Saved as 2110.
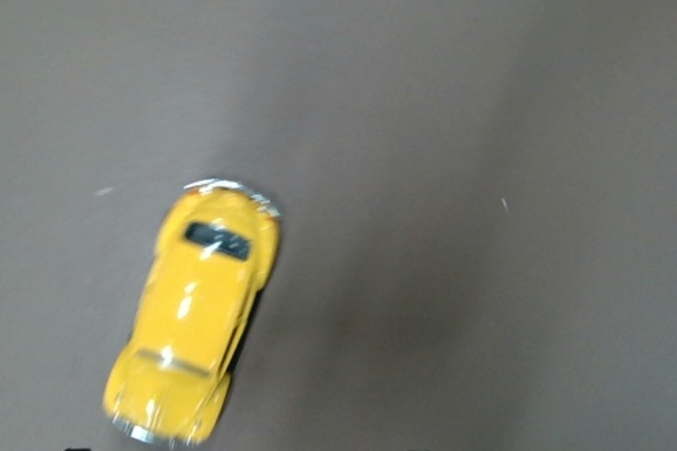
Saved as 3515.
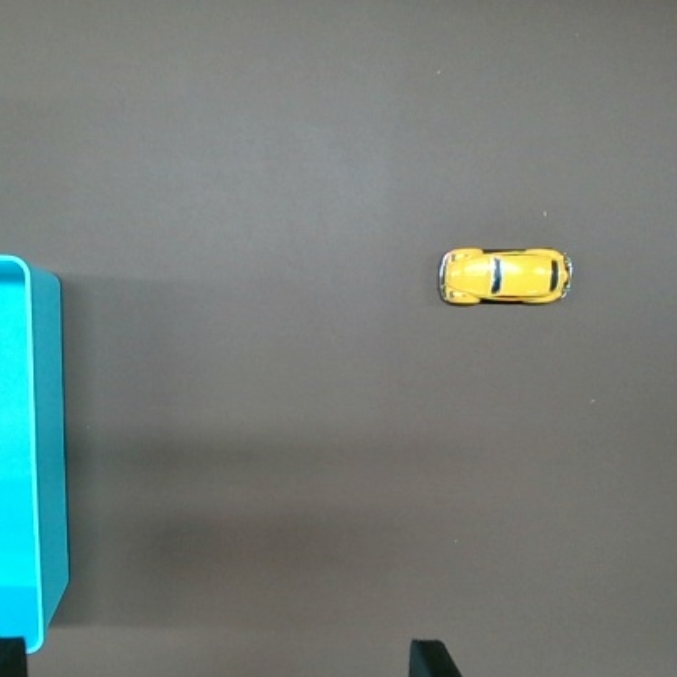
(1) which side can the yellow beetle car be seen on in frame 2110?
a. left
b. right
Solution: a.
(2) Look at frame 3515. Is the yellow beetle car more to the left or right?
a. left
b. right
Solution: b.
